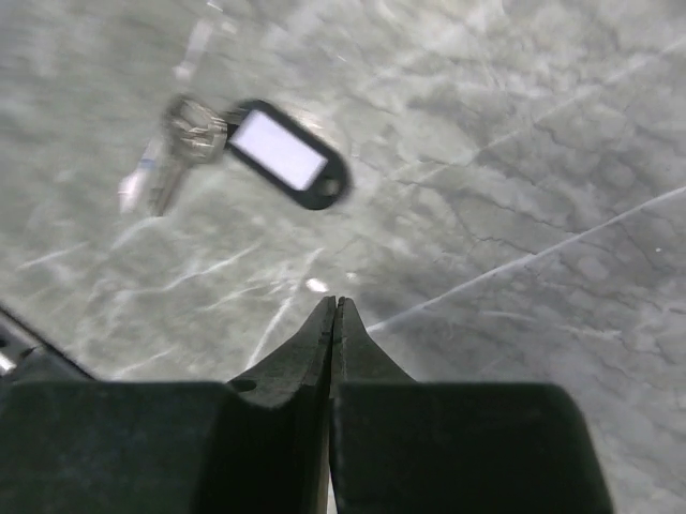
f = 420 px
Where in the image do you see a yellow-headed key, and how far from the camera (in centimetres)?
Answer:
I can't answer that: there isn't a yellow-headed key in the photo.
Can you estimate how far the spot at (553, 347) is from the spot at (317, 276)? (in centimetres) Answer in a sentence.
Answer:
Going straight from the spot at (317, 276) to the spot at (553, 347) covers 9.1 cm.
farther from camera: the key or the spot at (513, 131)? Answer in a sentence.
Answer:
Given the key and the spot at (513, 131), the farther one from the lens is the key.
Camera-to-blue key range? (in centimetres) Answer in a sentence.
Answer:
I don't see the blue key anywhere in the frame.
